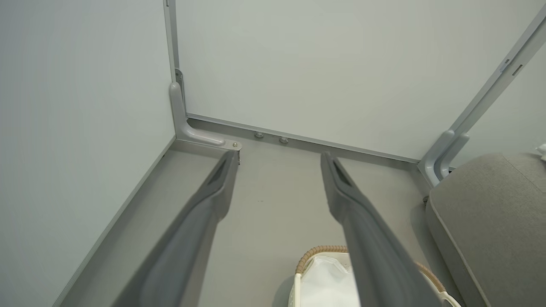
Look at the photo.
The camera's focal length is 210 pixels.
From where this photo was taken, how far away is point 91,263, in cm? About 39.5 centimetres from the camera.
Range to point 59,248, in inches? I'd estimate 12.2 inches.
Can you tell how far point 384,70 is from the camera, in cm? Maybe 61.6 centimetres.
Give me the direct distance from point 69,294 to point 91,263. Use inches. My estimate is 2.3 inches.
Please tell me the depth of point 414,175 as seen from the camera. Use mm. I'd estimate 827 millimetres.
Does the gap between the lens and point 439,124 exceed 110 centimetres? No
